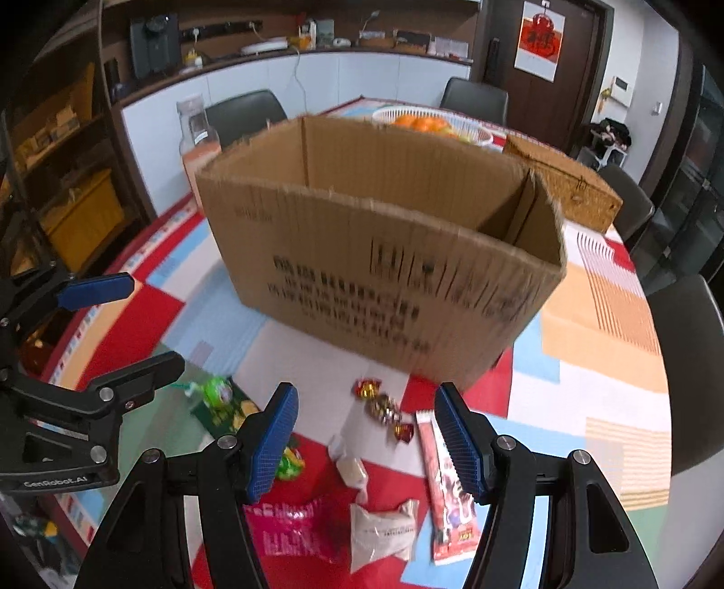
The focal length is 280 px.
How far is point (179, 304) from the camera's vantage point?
0.269 metres

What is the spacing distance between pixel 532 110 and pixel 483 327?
246.6 centimetres

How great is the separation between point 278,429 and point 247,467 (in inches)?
0.89

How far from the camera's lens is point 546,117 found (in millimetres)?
1480

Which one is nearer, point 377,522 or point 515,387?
point 377,522

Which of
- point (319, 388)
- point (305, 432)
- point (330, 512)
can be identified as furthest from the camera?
point (319, 388)

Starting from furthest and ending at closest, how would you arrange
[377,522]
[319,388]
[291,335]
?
1. [291,335]
2. [319,388]
3. [377,522]

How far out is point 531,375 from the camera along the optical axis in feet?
0.773

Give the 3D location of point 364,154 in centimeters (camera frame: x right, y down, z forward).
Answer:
(-0.2, -15.3, 23.9)

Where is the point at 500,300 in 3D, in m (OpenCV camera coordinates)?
(0.065, -0.006, 0.125)

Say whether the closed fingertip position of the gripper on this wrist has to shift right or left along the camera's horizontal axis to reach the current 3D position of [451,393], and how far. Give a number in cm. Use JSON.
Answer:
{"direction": "right", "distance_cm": 3.2}

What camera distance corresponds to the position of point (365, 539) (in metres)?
0.124

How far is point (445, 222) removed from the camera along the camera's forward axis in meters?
0.263

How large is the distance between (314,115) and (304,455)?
30.5 cm

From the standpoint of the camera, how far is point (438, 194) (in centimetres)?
24.2

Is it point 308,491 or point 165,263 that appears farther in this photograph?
point 165,263

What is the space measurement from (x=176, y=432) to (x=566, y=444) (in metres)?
0.359

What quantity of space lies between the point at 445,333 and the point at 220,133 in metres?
0.883

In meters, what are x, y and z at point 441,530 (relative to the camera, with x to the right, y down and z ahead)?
(0.054, 0.156, 0.150)

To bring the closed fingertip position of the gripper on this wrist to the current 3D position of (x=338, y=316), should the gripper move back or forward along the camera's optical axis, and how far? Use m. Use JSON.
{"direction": "forward", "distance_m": 0.073}

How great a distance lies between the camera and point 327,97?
145.2cm

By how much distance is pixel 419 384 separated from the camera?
23.1 centimetres

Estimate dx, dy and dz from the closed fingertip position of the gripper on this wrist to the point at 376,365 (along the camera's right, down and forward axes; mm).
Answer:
(8, 9, 110)

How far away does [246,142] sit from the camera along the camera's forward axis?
18.2 cm

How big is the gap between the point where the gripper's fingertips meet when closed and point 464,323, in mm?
65

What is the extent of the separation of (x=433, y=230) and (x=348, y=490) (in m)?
0.183

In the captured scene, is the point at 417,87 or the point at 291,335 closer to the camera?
the point at 291,335
